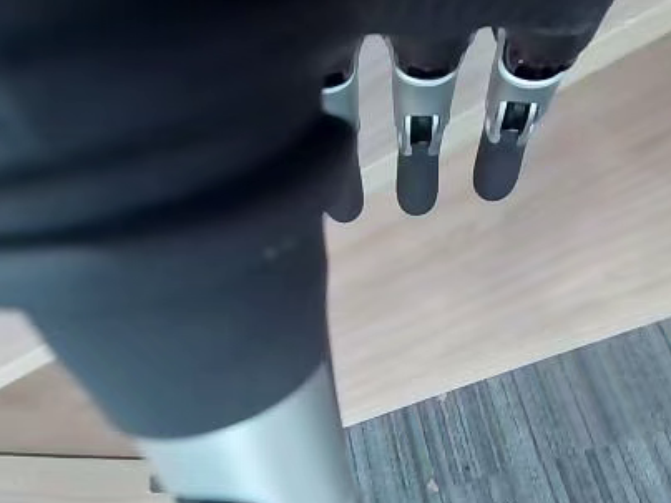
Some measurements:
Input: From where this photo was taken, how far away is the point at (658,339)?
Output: 0.55 meters
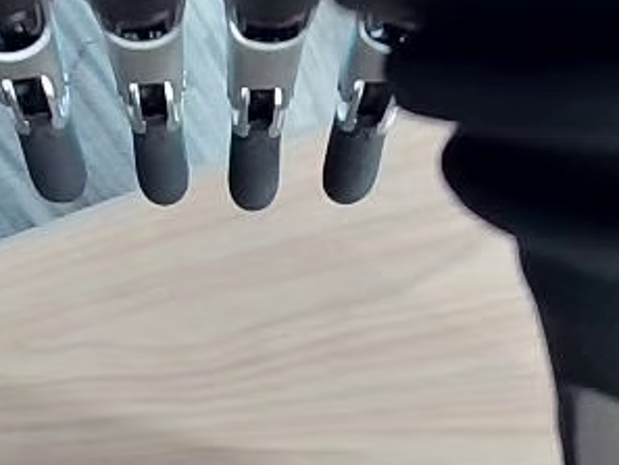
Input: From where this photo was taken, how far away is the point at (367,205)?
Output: 0.31 meters
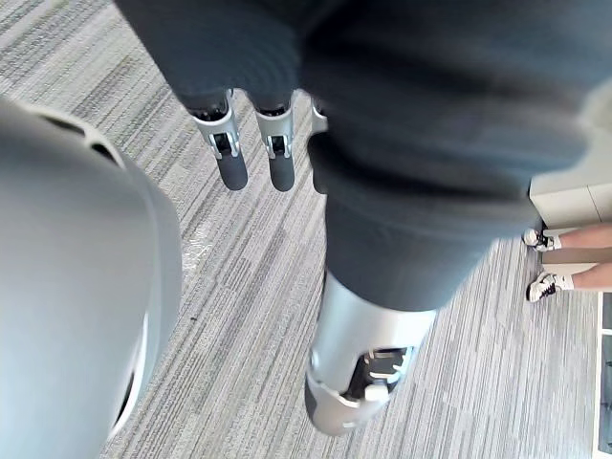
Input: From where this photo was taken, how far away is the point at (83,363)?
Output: 0.09 meters
